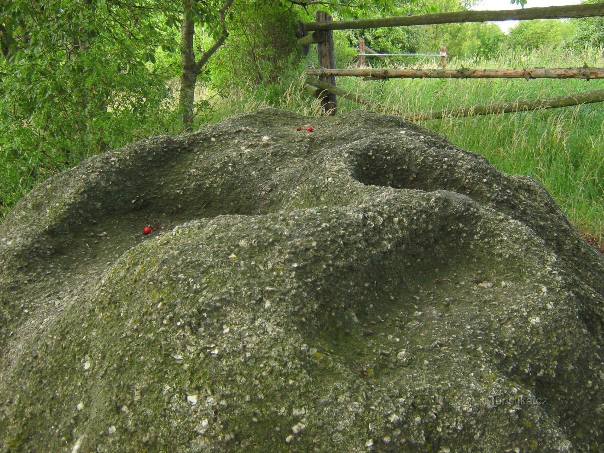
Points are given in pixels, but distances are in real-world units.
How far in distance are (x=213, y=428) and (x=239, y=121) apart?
6.81 ft

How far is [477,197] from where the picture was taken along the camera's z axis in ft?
7.23

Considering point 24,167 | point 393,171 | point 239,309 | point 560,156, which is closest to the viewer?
point 239,309

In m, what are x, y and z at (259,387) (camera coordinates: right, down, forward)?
(-0.11, 0.42, 1.25)

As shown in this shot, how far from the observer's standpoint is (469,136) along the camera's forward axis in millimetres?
5301

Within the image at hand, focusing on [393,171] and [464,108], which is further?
[464,108]

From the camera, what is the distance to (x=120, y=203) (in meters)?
2.41

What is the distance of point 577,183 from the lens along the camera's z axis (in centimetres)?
444

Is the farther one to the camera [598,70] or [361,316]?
[598,70]

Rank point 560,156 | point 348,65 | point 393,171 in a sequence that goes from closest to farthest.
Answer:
point 393,171 < point 560,156 < point 348,65

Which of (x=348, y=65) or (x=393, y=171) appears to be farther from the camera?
(x=348, y=65)

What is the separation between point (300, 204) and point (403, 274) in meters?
0.66

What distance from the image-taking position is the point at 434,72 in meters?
5.64

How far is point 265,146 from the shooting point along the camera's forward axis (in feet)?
8.79

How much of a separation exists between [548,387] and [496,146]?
4166 mm

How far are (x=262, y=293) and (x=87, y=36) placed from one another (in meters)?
3.74

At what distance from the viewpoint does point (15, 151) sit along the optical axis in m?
3.99

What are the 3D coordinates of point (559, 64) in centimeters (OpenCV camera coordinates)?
(477, -300, 880)

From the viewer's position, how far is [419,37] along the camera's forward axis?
31594 mm

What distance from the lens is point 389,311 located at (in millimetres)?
1575

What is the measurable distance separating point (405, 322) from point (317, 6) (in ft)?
27.9

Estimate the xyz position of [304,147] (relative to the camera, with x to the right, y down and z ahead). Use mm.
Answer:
(16, -449, 2689)

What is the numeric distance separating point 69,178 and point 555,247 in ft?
7.73
